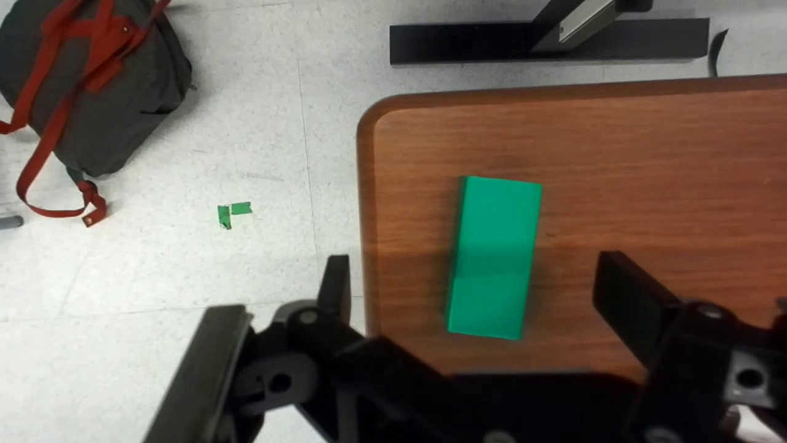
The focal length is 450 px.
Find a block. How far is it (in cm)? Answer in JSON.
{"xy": [495, 258], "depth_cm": 16.7}
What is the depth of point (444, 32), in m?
0.870
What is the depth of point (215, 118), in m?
0.937
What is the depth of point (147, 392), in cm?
102.5
